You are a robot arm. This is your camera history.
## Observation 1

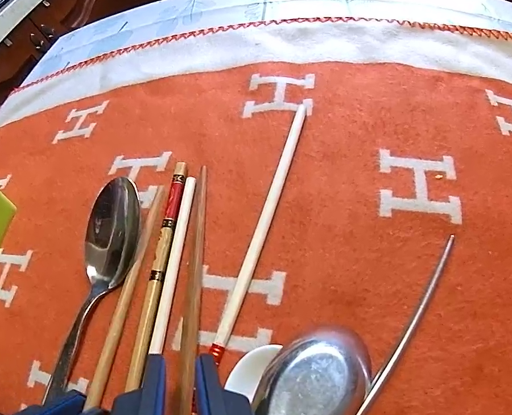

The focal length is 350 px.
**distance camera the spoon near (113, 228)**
0.174 meters

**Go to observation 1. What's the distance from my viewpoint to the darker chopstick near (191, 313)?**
0.157 meters

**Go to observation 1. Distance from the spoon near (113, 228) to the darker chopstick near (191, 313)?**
0.063 meters

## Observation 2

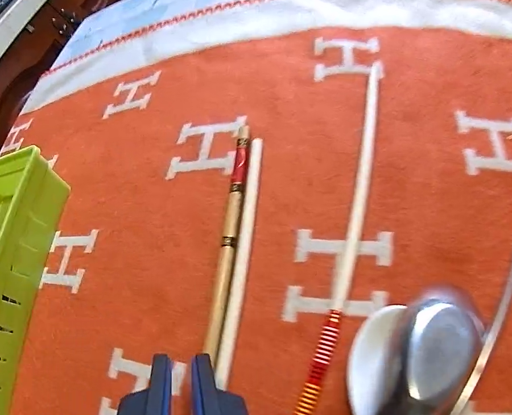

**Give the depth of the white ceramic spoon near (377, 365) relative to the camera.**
0.122 meters

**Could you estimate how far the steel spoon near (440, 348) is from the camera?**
0.108 meters

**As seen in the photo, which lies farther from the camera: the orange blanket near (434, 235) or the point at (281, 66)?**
The point at (281, 66)

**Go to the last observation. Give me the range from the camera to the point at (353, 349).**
0.128 meters

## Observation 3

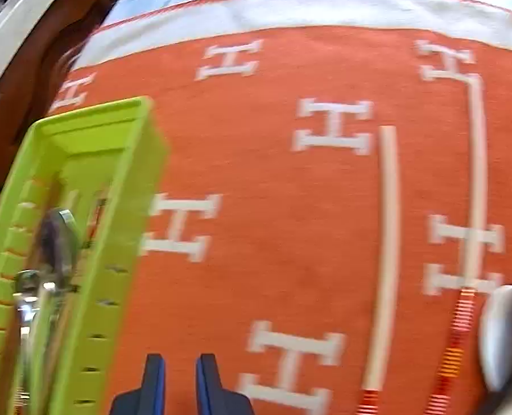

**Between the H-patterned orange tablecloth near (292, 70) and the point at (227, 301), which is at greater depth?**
The H-patterned orange tablecloth near (292, 70)

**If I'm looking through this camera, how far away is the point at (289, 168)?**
0.215 meters

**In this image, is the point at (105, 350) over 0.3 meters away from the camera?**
No

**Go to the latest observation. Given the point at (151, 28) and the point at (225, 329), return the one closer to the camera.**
The point at (225, 329)

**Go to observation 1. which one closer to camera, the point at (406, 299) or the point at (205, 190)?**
The point at (406, 299)

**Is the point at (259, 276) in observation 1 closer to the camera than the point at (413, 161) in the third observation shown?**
Yes

